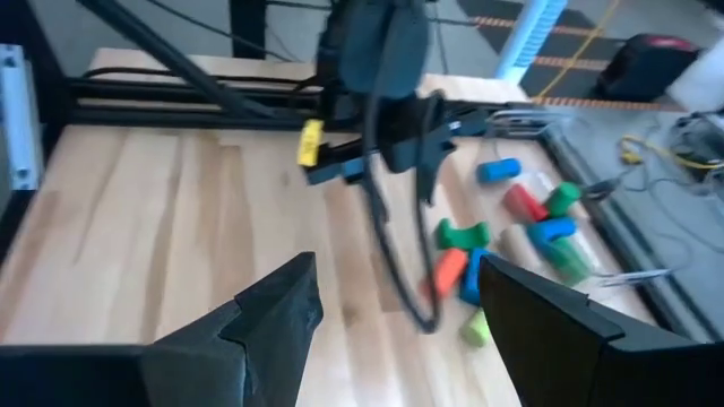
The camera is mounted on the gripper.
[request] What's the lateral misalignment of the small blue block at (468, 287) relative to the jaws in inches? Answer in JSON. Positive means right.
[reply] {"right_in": 4.0}
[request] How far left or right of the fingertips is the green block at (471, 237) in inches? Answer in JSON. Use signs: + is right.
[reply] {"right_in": 4.7}
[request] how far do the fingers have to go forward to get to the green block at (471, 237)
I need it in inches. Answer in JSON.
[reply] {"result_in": 12.9}
